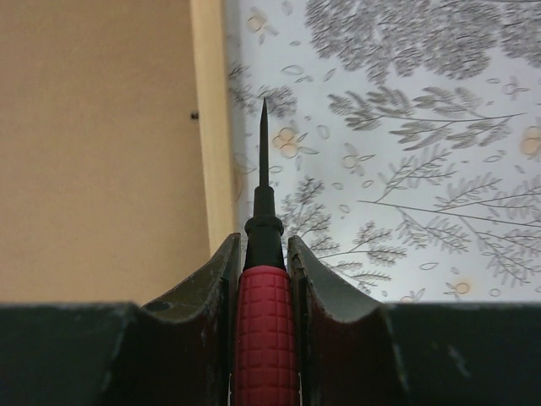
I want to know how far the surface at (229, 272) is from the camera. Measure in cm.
Depth: 10 centimetres.
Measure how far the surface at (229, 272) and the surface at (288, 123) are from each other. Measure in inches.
Roughly 5 inches.
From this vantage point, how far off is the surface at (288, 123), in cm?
Roughly 19 centimetres from the viewpoint.
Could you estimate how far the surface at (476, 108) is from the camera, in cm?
It's about 19 centimetres away.
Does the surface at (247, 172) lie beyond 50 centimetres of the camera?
No
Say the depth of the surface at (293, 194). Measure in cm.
21 centimetres or so.
